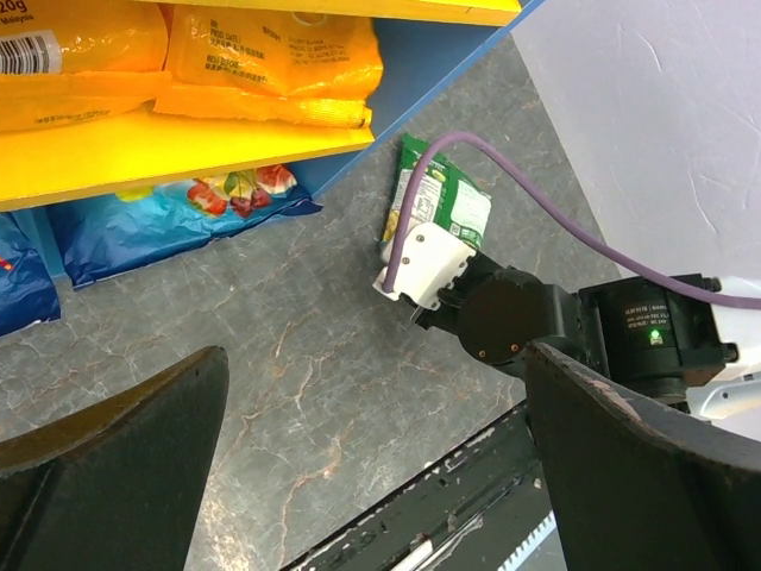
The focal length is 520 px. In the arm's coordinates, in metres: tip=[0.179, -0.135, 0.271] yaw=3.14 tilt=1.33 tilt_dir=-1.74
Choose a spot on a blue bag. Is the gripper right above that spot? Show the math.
Blue bag: pixel (121, 231)
Spot straight below the gripper: (156, 439)
Error right in the picture ≈ -0.051 m
Error up in the picture ≈ 0.126 m
Picture right, in the arm's axes = (cos(yaw), sin(yaw)) = (cos(3.14), sin(3.14)) = (-1.000, 0.002)
Picture up, in the arm's axes = (-sin(yaw), cos(yaw)) = (-0.002, -1.000)
Move = error right × picture right + error up × picture up = -0.051 × (-1.000, 0.002) + 0.126 × (-0.002, -1.000) = (0.051, -0.126) m
New position = tip + move = (0.179, -0.135) + (0.051, -0.126) = (0.230, -0.261) m
Length of the move = √(0.051² + (-0.126)²) = 0.136 m
Lined up (within 0.02 m)? 0.136 ≥ 0.02, so no
